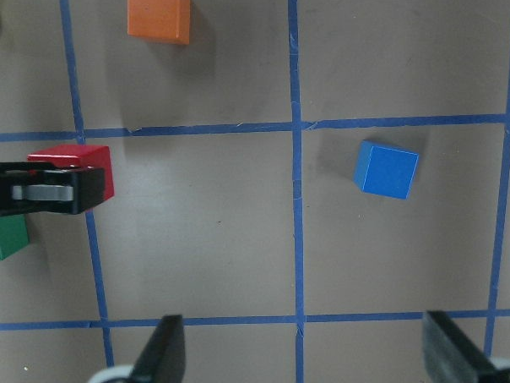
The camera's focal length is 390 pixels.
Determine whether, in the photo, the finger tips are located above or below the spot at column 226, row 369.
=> The finger tips appear above the spot at column 226, row 369 in the photo.
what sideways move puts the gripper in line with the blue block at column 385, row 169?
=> 102 millimetres right or so.
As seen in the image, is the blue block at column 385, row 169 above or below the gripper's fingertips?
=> In the image, the blue block at column 385, row 169 is above the gripper's fingertips.
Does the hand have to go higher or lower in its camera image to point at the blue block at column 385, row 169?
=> Move the hand up.
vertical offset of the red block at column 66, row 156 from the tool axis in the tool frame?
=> Go 59 millimetres up.
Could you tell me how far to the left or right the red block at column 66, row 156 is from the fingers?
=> Roughly 176 millimetres left.
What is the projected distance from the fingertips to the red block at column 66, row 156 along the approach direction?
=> Roughly 160 millimetres.
